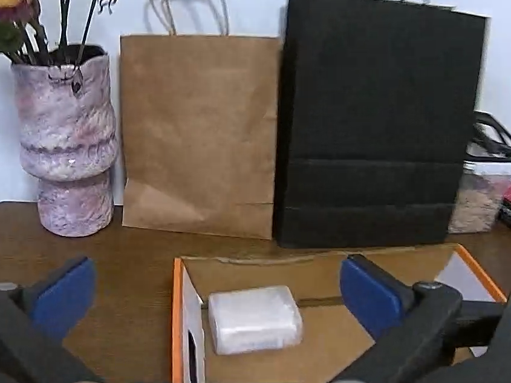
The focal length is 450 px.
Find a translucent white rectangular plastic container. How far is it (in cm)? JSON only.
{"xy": [255, 319], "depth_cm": 42.0}
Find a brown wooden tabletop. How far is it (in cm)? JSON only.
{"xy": [125, 268], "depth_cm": 54.6}
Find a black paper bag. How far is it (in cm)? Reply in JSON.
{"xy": [379, 123], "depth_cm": 54.1}
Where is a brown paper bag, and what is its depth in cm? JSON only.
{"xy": [201, 135], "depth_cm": 58.9}
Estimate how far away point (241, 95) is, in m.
0.571
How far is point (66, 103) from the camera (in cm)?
51.1
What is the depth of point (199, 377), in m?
0.363
